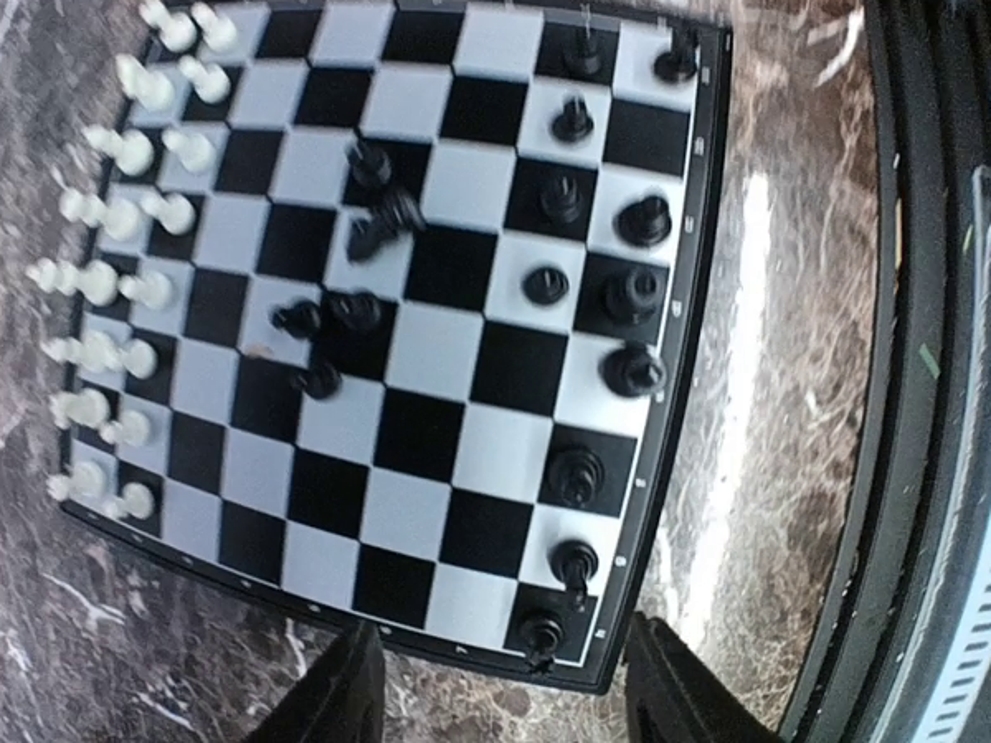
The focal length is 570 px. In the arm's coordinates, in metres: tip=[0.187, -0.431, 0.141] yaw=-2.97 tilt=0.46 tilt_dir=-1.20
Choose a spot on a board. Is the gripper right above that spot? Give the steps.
Board: at (393, 502)
Where the gripper would land: (532, 508)
Gap right in the image ≈ -0.052 m
Gap up in the image ≈ 0.001 m
Image right, in the arm's axes = (cos(yaw), sin(yaw)) = (cos(-2.97), sin(-2.97)) = (-0.985, -0.171)
Image up, in the arm's axes = (-sin(yaw), cos(yaw)) = (0.171, -0.985)
Move = gap right * image right + gap up * image up = -0.052 * (-0.985, -0.171) + 0.001 * (0.171, -0.985) = (0.051, 0.008) m
Goal = tip + move = (0.187, -0.431) + (0.051, 0.008) = (0.238, -0.423) m
Distance to move = sqrt(0.051^2 + 0.008^2) = 0.052 m
Lined up (within 0.02 m)? 0.052 >= 0.02, so no
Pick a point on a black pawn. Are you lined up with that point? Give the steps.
Black pawn: at (573, 124)
Where the gripper would land: (532, 508)
Gap right in the image ≈ 0.020 m
Gap up in the image ≈ 0.138 m
Image right, in the arm's axes = (cos(yaw), sin(yaw)) = (cos(-2.97), sin(-2.97)) = (-0.985, -0.171)
Image up, in the arm's axes = (-sin(yaw), cos(yaw)) = (0.171, -0.985)
Move = gap right * image right + gap up * image up = 0.020 * (-0.985, -0.171) + 0.138 * (0.171, -0.985) = (0.004, -0.139) m
Goal = tip + move = (0.187, -0.431) + (0.004, -0.139) = (0.191, -0.570) m
Distance to move = sqrt(0.004^2 + (-0.139)^2) = 0.139 m
Lined up (within 0.02 m)? 0.139 >= 0.02, so no
